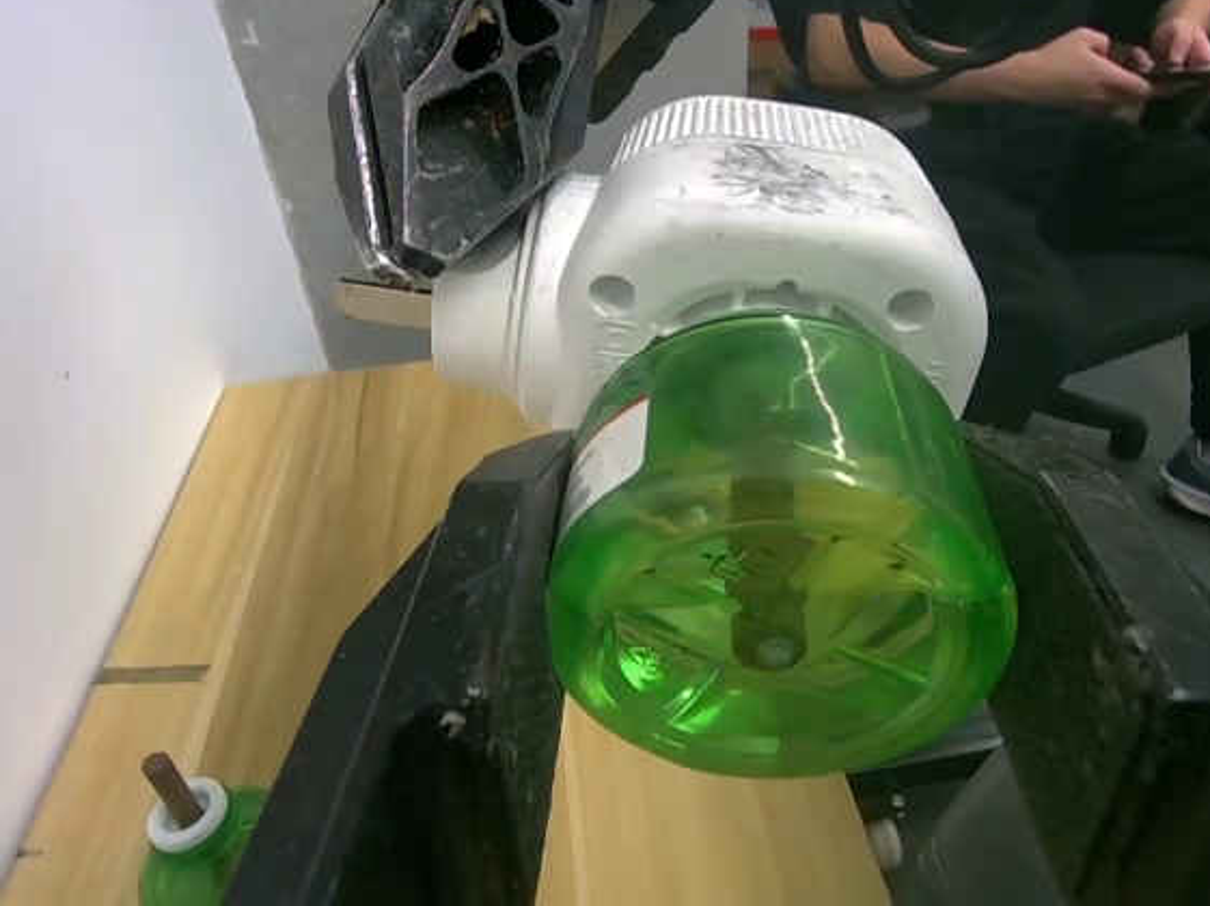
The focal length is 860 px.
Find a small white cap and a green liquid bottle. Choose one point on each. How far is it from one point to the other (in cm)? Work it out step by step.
Small white cap: at (175, 840), depth ~ 24.6 cm
Green liquid bottle: at (784, 598), depth ~ 7.5 cm
Difference in the image plane ~ 19.5 cm
Depth difference = 24.6 - 7.5 = 17.1 cm
Straight-line distance = sqrt(difference in the image plane**2 + depth difference**2) = sqrt(19.5**2 + 17.1**2) = 25.9 cm
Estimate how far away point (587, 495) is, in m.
0.08
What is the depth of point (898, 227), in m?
0.09
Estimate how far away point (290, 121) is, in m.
0.64
